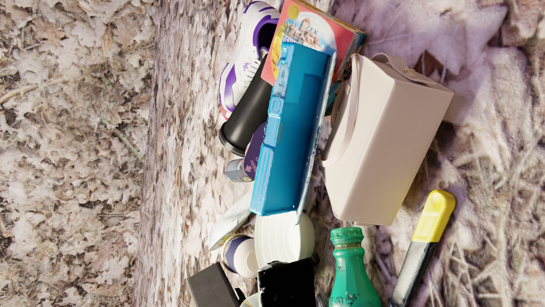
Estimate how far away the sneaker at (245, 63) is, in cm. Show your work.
Edge pixels: (266, 2), (226, 112)
Real span parallel to the image plane ≈ 24.6 cm
Span in pixels = √((266 − 226)² + (112 − 2)²) = 117 px
Focal length ≈ 390 px
Depth = focal length × real span ÷ span in pixels = 390 × 24.6 ÷ 117 = 82.0 cm
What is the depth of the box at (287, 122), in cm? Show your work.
Edge pixels: (309, 48), (273, 214)
Real span parallel to the image plane ≈ 24.2 cm
Span in pixels = √((309 − 273)² + (214 − 48)²) = 170 px
Depth = focal length × real span ÷ span in pixels = 390 × 24.2 ÷ 170 = 55.5 cm
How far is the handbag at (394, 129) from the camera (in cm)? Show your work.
Edge pixels: (406, 64), (335, 216)
Real span parallel to the image plane ≈ 22.1 cm
Span in pixels = √((406 − 335)² + (216 − 64)²) = 168 px
Depth = focal length × real span ÷ span in pixels = 390 × 22.1 ÷ 168 = 51.3 cm
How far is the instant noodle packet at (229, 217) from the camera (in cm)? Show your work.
Edge pixels: (252, 188), (209, 251)
Real span parallel to the image plane ≈ 17.4 cm
Span in pixels = √((252 − 209)² + (251 − 188)²) = 76 px
Depth = focal length × real span ÷ span in pixels = 390 × 17.4 ÷ 76 = 89.3 cm
